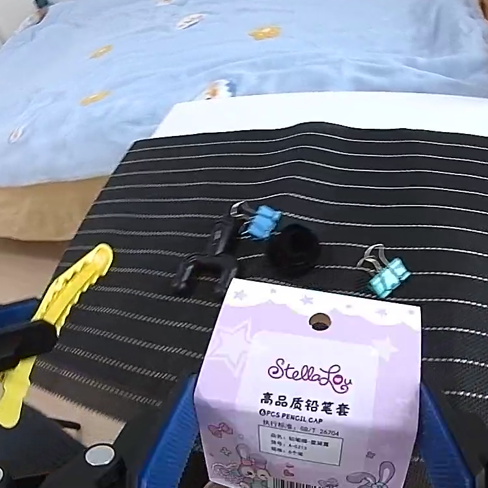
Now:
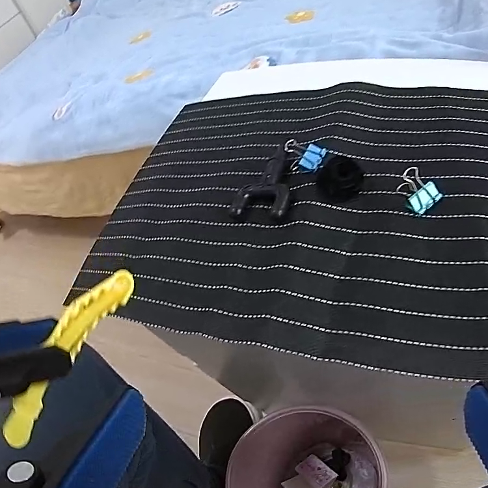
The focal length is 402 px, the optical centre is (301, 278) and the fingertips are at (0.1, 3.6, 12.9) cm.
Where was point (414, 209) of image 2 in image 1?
[377, 292]
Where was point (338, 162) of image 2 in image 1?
[291, 233]
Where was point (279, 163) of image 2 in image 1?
[227, 229]
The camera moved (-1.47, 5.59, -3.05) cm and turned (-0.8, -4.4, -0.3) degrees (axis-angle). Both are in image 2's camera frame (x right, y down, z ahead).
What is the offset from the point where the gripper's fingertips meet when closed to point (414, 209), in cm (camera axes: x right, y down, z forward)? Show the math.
Match in image 1: (377, 292)
Lens distortion: small
With the camera's turn undone = (377, 292) rotated by (0.8, 4.4, 0.3) degrees = (409, 287)
Parallax in y = 287 - 209 = 78 px
Pixels from centre = 287 - 278 = 9 px
Depth = (focal length · move down - pixels from centre · move ahead) / parallax = (402 · 5.59 - 9 · (-3.05)) / 78 = (2247.18 - (-27.45)) / 78 = 2274.63 / 78 = 29.2 cm
Right of the camera ≈ 8.5 cm
Down from the camera ≈ -5.2 cm
Offset = (right, down, depth) - fingertips = (8.5, -5.2, 29.2) - (0.1, 3.6, 12.9) = (8.4, -8.8, 16.3) cm
Would the fingertips close on that exact spot? no
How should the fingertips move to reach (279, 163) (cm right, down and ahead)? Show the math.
Match in image 1: (227, 229)
Lens distortion: small
With the camera's turn undone = (227, 229) rotated by (0.8, 4.4, 0.3) degrees = (259, 224)
Parallax in y = 224 - 163 = 61 px
Pixels from centre = 224 - 278 = -54 px
Depth = (focal length · move down - pixels from centre · move ahead) / parallax = (402 · 5.59 - (-54) · (-3.05)) / 61 = (2247.18 - 164.7) / 61 = 2082.48 / 61 = 34.1 cm
Right of the camera ≈ -1.9 cm
Down from the camera ≈ -10.1 cm
Offset = (right, down, depth) - fingertips = (-1.9, -10.1, 34.1) - (0.1, 3.6, 12.9) = (-2.0, -13.7, 21.2) cm
Would the fingertips close on that exact spot? no
